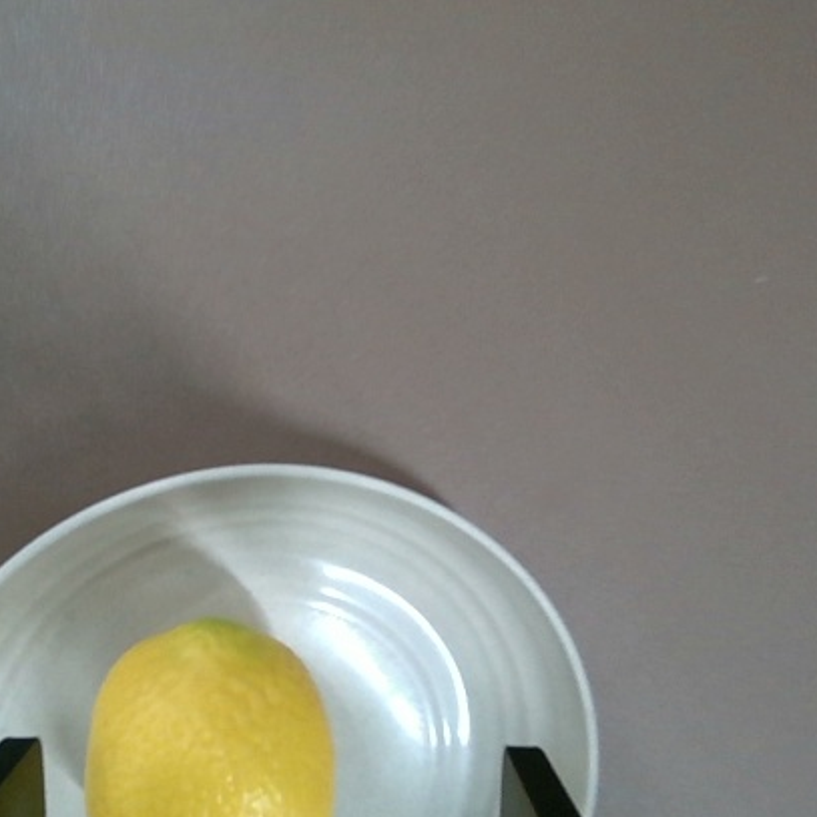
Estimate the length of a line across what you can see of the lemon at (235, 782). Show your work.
True span ≈ 5.8 cm
Edges: (87, 782), (334, 782)
Span in pixels = 334 − 87 = 247 px
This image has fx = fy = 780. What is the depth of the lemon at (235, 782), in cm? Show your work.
Depth = focal length × true span / span in pixels = 780 × 5.8 / 247 = 18.3 cm
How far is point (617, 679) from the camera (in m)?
0.26
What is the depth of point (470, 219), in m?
0.22
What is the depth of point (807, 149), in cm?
23.6
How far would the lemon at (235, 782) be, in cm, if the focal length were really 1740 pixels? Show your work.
Depth = focal length × true span / span in pixels = 1740 × 5.8 / 247 = 40.9 cm
